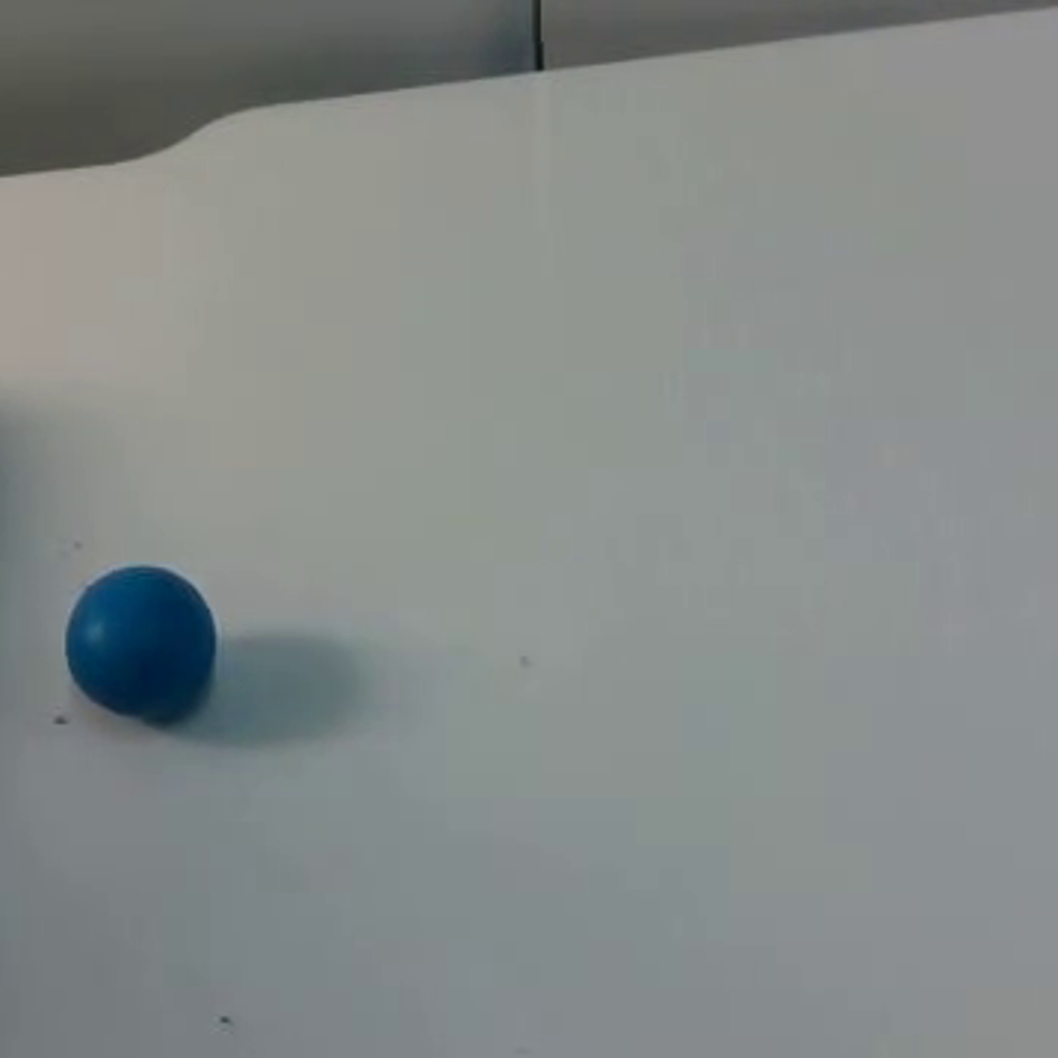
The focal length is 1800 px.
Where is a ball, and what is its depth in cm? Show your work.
Position in the image: (137, 642)
Endpoints: (141, 565), (141, 719)
Size in the image = 719 − 565 = 154 px
Real size ≈ 4.1 cm
Depth = focal length × real size / size in the image = 1800 × 4.1 / 154 = 47.9 cm
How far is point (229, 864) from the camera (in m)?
0.452
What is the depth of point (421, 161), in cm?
66.7
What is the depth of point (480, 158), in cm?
66.5
